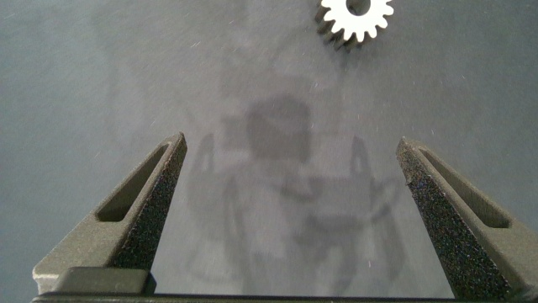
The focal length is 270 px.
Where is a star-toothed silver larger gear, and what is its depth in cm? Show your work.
Position in the image: (346, 25)
Endpoints: (319, 25), (387, 25)
Size in the image = 387 - 319 = 68 px
Real size: about 4.0 cm
Depth = focal length * real size / size in the image = 270 * 4.0 / 68 = 15.9 cm
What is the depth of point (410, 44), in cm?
18.5
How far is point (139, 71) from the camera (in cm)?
18.4
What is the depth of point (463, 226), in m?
0.079
